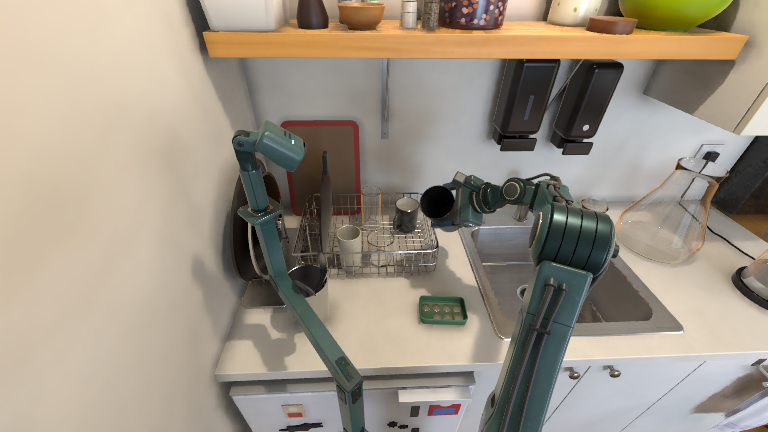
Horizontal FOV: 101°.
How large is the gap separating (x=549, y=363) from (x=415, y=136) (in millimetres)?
834

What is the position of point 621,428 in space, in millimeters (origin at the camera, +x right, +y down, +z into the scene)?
(826, 739, 1107)

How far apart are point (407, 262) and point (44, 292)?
779 millimetres

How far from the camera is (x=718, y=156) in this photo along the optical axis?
1129 millimetres

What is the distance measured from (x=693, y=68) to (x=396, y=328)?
104.6 centimetres

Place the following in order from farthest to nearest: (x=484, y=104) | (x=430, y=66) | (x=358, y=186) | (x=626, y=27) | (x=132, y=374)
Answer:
(x=358, y=186), (x=484, y=104), (x=430, y=66), (x=626, y=27), (x=132, y=374)

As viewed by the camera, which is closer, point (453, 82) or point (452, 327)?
point (452, 327)

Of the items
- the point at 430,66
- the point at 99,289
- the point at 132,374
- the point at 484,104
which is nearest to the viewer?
the point at 99,289

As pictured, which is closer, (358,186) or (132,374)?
(132,374)

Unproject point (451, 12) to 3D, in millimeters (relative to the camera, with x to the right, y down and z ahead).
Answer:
(149, -449, 702)

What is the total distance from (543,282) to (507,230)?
83.1 centimetres

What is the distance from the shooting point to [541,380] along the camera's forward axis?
355 mm

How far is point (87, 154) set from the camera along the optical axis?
0.401 m

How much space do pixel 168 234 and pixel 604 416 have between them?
1.342 m

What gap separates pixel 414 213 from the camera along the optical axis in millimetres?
1038

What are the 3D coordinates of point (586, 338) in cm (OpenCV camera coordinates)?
(50.0, 30.2, 78.6)

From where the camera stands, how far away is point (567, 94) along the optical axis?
96.9 cm

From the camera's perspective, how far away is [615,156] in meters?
1.146

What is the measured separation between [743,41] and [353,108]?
942 mm

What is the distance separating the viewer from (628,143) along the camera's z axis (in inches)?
43.98

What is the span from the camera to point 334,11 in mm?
839

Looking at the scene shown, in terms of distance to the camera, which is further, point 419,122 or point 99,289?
point 419,122

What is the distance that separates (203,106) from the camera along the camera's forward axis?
2.256ft
